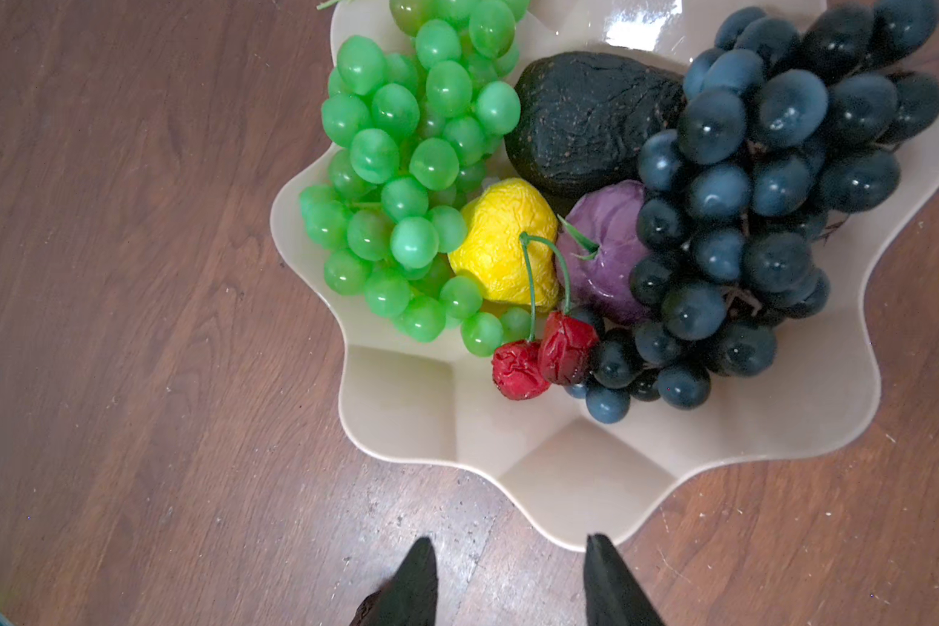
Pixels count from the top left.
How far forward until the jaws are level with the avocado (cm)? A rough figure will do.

12

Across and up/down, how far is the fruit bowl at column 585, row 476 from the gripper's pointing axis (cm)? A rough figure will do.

right 3; down 4

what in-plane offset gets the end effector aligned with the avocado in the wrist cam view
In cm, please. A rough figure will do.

right 4; up 9

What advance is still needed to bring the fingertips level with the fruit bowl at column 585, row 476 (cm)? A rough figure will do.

6

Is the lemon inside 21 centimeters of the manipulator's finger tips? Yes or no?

yes

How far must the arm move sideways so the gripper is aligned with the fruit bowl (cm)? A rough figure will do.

right 3

